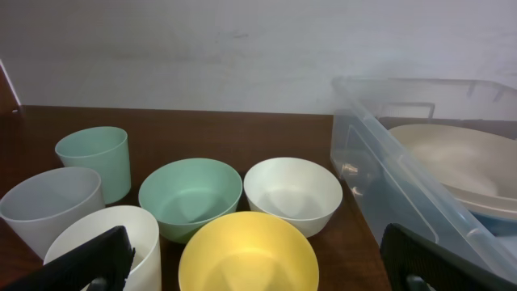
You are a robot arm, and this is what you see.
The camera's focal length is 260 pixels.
In the wrist cam view, is the yellow bowl located at column 248, row 254 up or down from where the gripper points, and by how much? Use cm.
down by 15.7
What is the depth gap between the gripper fingertips and the white bowl located at column 293, row 190, along the approach direction only? Use cm. Just the number.
24.2
What distance along the pointing axis separates the jaws from the white cup located at column 56, row 197? Use cm. Just the number.
15.2
find the forward offset of the yellow bowl located at column 248, row 254 from the fingertips along the gripper's axis
Use cm. Just the number.
13.2
how far left-right is the white bowl located at column 293, row 190 relative to the hand
Use cm.
right by 5.0
How much left-right adjustment before the fingers are lined up with the white cup located at column 56, row 197? Use cm.
left by 21.4
Left/right offset of the yellow bowl located at column 248, row 254 with respect to the end effector? Use cm.
left by 1.1
